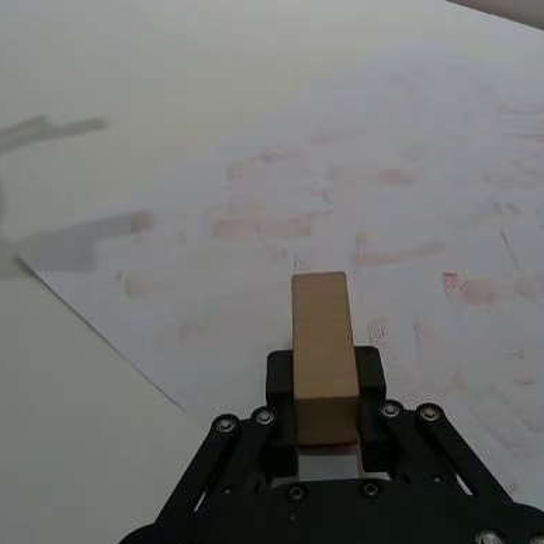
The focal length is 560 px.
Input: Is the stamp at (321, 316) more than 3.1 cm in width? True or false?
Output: False
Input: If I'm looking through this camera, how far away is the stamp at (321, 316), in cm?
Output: 17.2 cm
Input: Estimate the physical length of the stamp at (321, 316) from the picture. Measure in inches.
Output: 2.1 in
